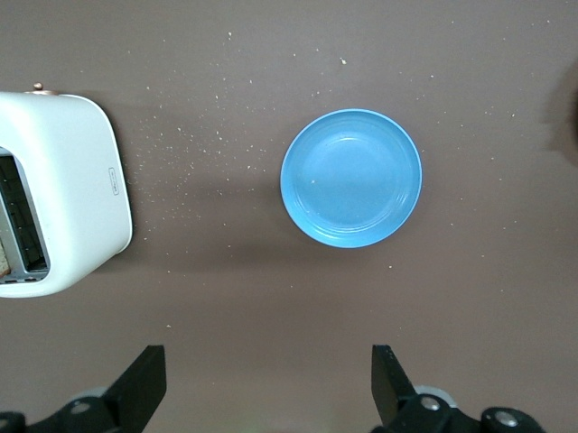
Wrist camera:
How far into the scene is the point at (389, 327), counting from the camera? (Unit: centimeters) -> About 58.7 cm from the camera.
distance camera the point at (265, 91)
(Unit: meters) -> Looks like 0.481 m.
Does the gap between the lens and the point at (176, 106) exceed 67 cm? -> no
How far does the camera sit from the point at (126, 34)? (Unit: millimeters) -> It's 460 mm away.
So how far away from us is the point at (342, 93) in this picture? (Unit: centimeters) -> Close to 48.1 cm.
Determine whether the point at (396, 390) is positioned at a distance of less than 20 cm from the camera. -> yes
